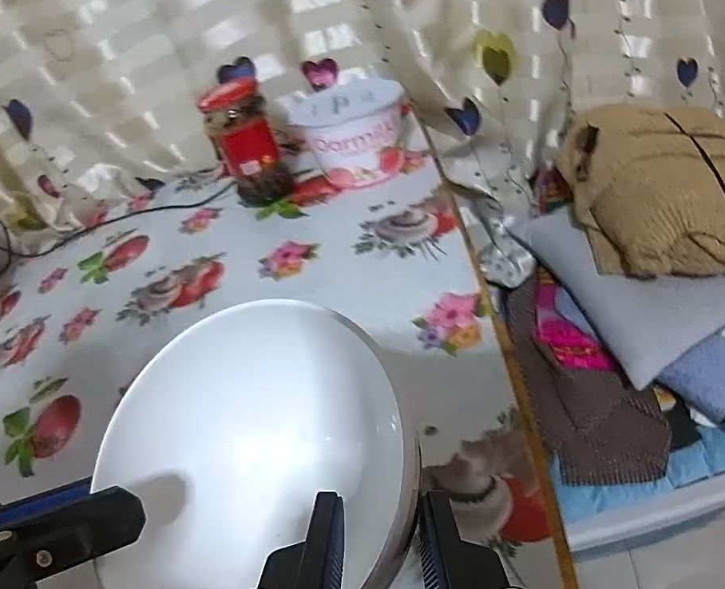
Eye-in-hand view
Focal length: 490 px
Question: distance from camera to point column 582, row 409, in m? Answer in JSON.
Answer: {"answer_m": 0.527}

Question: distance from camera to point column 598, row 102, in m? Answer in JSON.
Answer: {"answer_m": 0.584}

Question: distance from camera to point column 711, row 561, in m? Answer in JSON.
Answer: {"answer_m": 0.646}

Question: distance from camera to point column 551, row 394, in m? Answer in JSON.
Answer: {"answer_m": 0.553}

